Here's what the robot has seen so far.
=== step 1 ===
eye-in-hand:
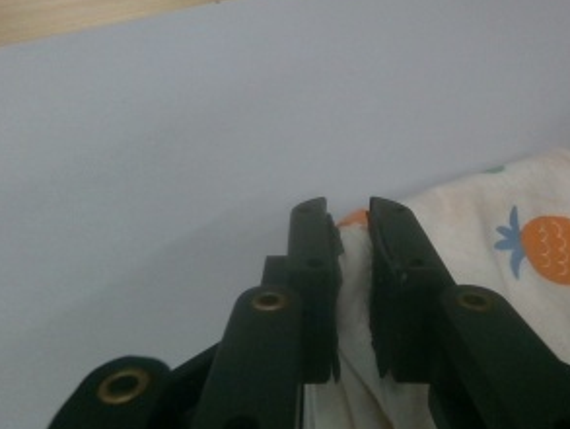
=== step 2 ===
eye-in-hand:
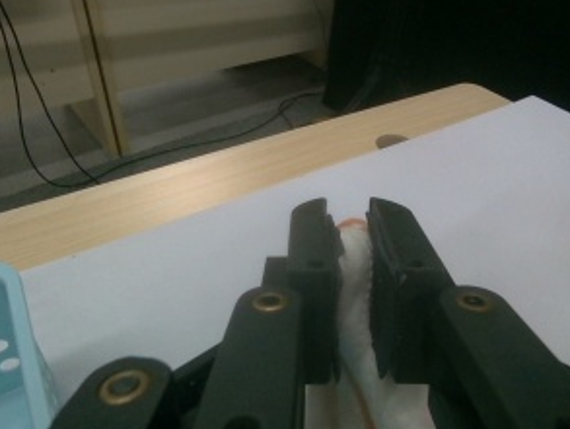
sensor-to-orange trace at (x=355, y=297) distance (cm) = 8.7
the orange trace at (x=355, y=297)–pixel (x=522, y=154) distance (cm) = 45.1
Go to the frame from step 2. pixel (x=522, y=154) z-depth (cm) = 45.4
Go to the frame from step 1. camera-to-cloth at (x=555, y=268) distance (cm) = 12.8
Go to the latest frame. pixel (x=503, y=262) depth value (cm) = 32.9
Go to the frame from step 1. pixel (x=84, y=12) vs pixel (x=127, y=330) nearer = pixel (x=127, y=330)
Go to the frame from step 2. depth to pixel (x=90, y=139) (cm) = 159.5
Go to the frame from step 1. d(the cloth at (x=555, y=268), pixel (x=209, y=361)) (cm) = 11.3
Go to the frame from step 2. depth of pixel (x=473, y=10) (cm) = 116.0
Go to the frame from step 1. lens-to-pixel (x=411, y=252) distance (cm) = 8.2
